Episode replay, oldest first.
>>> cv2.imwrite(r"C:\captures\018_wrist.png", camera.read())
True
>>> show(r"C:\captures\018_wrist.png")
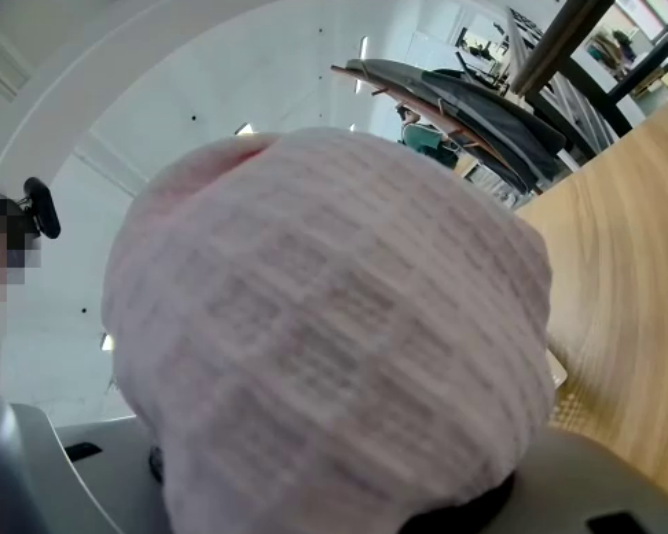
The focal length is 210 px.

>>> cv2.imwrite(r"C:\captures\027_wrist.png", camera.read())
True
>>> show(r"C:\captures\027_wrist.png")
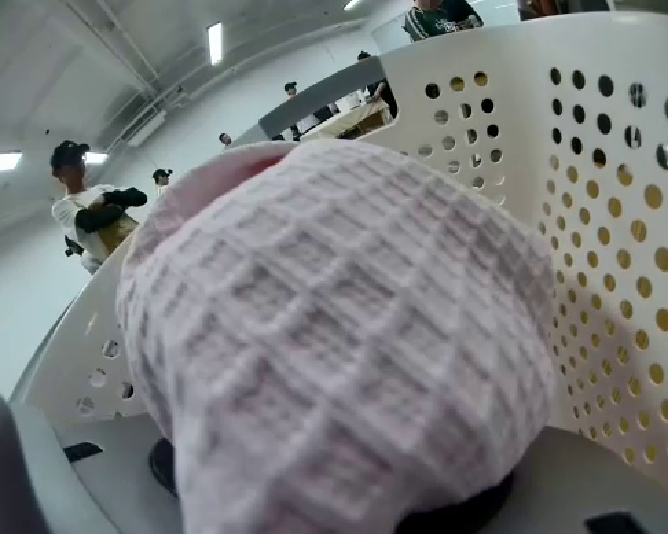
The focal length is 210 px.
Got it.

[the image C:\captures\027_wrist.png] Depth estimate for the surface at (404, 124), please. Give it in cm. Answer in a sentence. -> The camera is 9.9 cm from the surface at (404, 124).
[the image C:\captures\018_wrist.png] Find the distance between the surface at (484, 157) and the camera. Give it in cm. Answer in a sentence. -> That's 83.6 cm.
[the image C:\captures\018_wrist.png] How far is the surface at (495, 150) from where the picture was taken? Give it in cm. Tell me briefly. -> Somewhere near 75.6 cm.
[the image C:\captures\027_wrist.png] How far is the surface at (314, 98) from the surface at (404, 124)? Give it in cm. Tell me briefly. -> Looks like 5.1 cm.
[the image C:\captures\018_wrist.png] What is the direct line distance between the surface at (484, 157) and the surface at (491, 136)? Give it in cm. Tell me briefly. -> Just about 11.4 cm.
